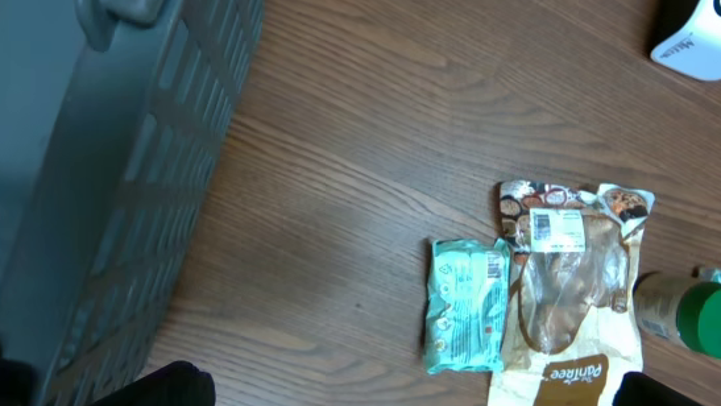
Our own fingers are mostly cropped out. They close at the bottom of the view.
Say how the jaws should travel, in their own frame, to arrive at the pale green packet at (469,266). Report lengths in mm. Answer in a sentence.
Go 52 mm to the right, 120 mm down and 261 mm forward.
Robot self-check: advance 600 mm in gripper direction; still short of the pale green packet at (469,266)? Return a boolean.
false
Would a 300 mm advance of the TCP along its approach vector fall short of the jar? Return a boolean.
false
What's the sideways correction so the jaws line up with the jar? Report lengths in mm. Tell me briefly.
247 mm to the right.
